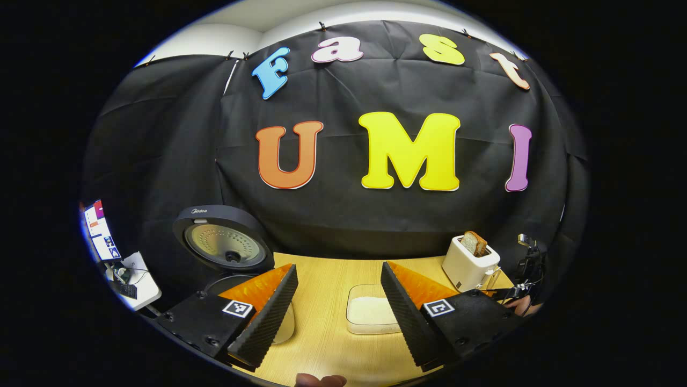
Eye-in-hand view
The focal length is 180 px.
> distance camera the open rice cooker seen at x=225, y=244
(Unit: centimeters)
30
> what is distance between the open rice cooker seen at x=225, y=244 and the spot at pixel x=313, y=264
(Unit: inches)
16
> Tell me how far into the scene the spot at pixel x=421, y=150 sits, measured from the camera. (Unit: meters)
0.46
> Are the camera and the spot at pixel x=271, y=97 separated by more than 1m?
no
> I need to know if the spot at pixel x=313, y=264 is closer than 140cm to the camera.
yes
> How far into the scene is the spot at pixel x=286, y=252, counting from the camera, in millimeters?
701
